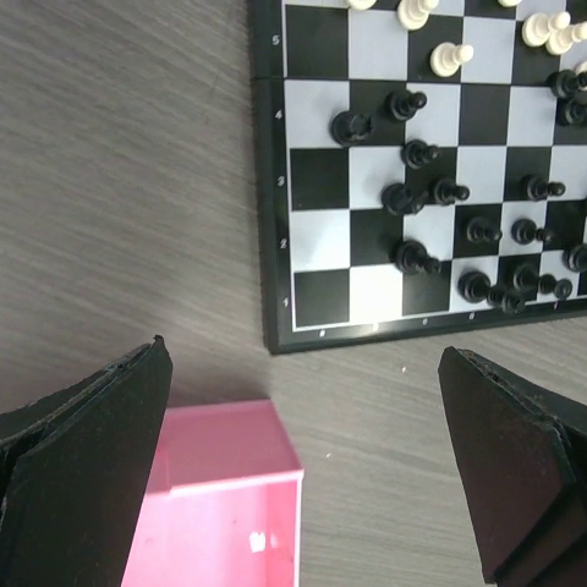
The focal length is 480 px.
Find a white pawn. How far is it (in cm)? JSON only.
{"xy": [448, 55], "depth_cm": 23.8}
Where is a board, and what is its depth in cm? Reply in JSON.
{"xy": [325, 60], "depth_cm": 23.1}
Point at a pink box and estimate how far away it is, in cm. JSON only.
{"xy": [220, 513], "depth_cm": 29.1}
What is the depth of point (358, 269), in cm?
26.2
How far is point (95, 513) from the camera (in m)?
0.10
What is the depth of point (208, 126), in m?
0.24
